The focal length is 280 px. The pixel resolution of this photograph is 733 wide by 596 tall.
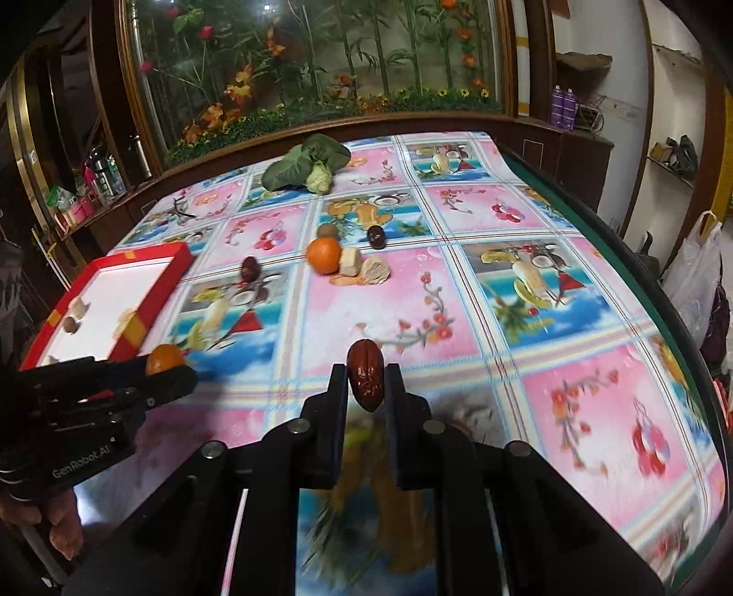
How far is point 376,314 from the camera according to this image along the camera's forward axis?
0.202 metres

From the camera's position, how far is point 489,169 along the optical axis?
0.387 meters

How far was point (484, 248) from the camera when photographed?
24.2cm

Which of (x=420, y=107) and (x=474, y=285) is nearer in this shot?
(x=474, y=285)

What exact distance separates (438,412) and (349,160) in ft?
1.233

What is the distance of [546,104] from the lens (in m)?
0.866

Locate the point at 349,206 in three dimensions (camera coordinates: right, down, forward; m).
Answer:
(-0.017, -0.118, 0.333)

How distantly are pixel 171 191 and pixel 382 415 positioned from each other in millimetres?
1484

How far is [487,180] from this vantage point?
36.1 centimetres

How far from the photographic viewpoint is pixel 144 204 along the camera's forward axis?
1.029 m

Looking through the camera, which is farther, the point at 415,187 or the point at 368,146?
the point at 368,146

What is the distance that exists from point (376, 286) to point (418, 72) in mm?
1208

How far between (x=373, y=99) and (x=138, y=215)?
1247 millimetres

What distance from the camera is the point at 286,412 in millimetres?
155

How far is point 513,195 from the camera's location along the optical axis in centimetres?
31.9

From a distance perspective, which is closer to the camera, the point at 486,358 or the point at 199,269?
the point at 486,358

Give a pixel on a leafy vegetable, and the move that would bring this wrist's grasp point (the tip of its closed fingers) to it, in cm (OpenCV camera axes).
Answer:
(307,168), offset (-7.7, -22.0, 22.1)

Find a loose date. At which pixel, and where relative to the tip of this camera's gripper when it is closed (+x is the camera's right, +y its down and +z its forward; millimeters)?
[250,268], offset (-105, -67, 114)

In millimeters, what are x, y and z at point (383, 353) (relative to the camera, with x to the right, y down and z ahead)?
(13, 33, 178)

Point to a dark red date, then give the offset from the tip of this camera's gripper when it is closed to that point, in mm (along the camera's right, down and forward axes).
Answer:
[365,381], offset (0, -5, -20)
